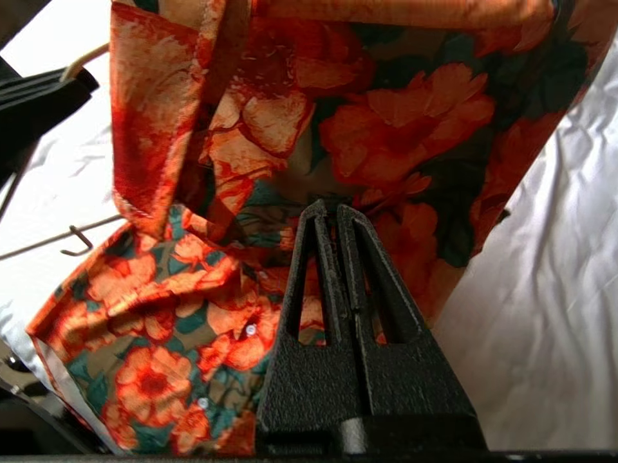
The surface at <575, 374> lies at roughly 0.512 m from the camera.
By my estimate, the surface at <209, 281> is 0.557 m from the camera.
In this image, the depth of the surface at <236, 438> is roughly 0.508 m.
Measured from the camera, the surface at <576, 152> is 0.586 m away.
Measured from the camera, the surface at <563, 332> is 0.527 m away.
